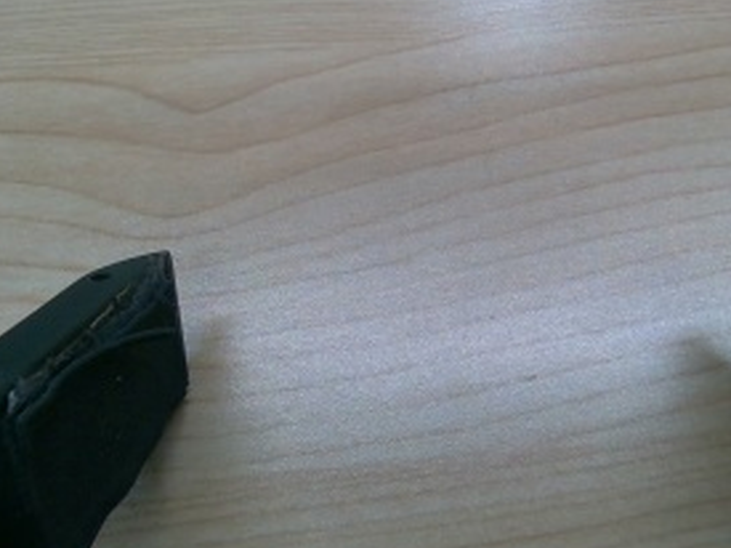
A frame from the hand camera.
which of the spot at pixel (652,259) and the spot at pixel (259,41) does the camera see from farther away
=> the spot at pixel (259,41)
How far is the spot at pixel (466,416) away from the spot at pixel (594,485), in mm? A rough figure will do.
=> 22 mm
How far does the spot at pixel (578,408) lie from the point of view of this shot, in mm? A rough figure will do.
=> 91 mm
